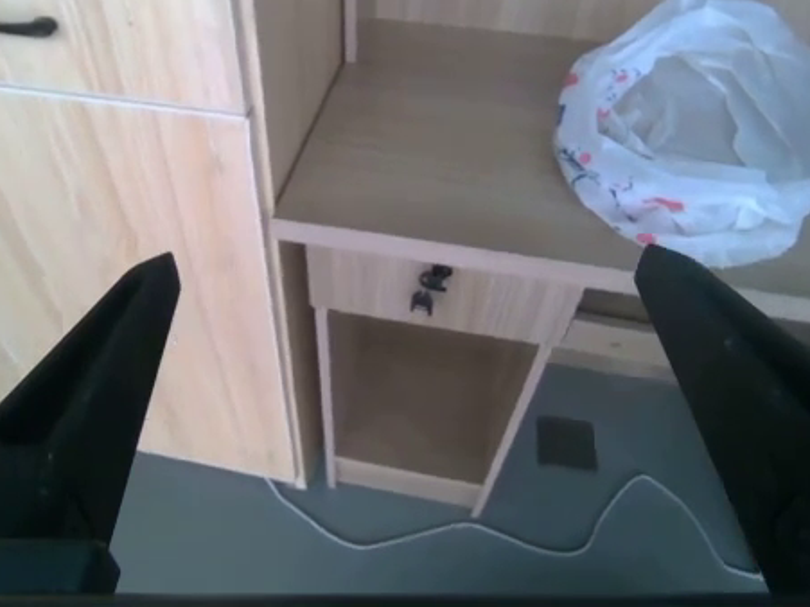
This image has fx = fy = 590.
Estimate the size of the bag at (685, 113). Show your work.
Physical size ≈ 26.4 cm
Edges: (607, 44), (804, 218)
Apparent size = √((804 - 607)² + (218 - 44)²) = 263 px
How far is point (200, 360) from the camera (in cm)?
80.4
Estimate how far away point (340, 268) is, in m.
0.63
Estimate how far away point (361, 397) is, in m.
1.09
